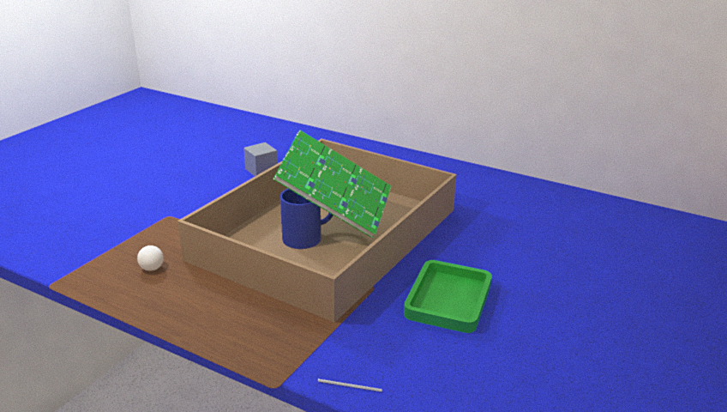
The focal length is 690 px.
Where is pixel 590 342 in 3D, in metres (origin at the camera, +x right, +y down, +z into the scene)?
(0.317, 0.191, 0.970)

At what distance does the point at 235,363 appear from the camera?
0.921 meters

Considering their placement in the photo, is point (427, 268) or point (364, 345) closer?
point (364, 345)

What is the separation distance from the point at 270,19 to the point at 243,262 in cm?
74.5

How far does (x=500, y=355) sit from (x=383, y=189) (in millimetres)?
395

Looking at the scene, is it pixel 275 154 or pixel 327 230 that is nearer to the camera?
pixel 327 230

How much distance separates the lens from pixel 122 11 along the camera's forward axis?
1777mm

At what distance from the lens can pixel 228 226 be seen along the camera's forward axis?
3.962 ft

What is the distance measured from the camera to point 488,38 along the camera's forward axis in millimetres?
1358

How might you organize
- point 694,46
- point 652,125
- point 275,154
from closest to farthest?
point 694,46 < point 652,125 < point 275,154

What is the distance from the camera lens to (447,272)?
110.8cm

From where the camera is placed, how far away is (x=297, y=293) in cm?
101.8

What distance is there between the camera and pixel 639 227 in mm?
1257

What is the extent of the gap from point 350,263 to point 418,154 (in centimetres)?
58.1

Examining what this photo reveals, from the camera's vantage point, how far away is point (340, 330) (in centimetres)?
98.6

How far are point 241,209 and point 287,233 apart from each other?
0.117 m

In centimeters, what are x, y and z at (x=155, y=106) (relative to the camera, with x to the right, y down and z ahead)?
(-53.0, -25.5, 176.7)
